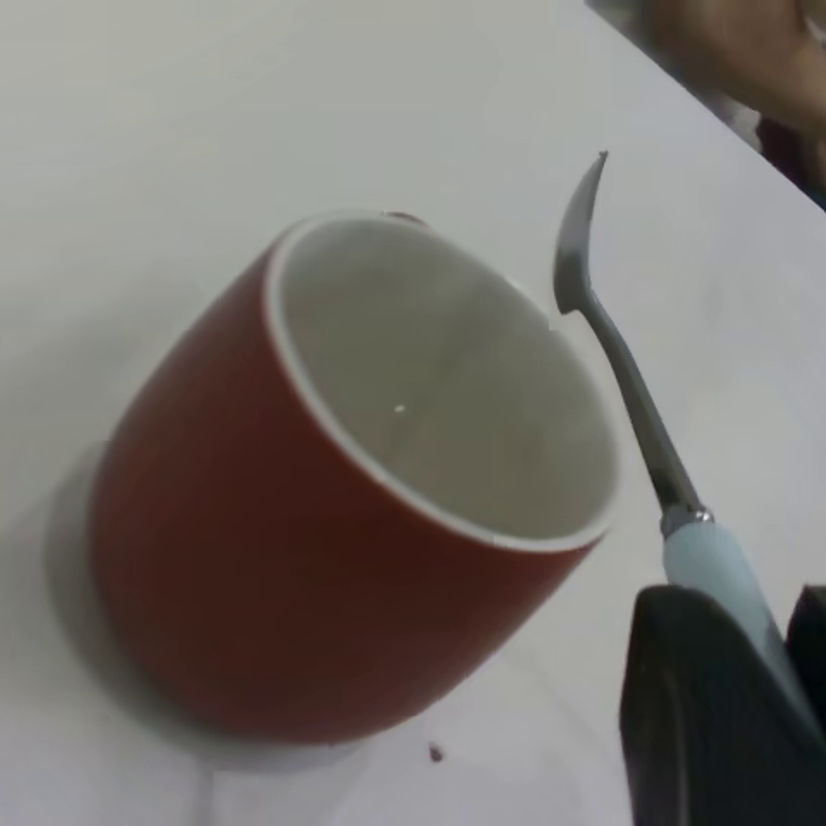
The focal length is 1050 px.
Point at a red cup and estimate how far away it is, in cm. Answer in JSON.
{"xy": [365, 465], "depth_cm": 16.3}
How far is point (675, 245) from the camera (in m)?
0.491
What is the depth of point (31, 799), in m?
0.195
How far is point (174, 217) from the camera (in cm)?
31.2
